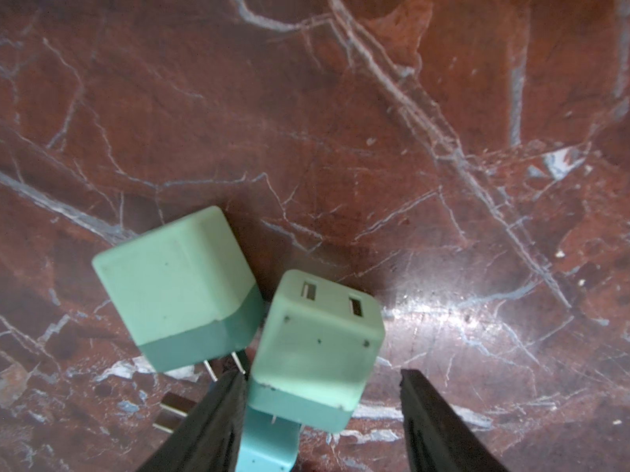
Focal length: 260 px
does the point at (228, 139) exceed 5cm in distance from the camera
Yes
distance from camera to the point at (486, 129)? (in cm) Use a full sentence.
The point at (486, 129) sits 8.7cm from the camera.
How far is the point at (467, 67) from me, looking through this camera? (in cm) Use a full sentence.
From where the picture was taken, the point at (467, 67) is about 8.2cm away.
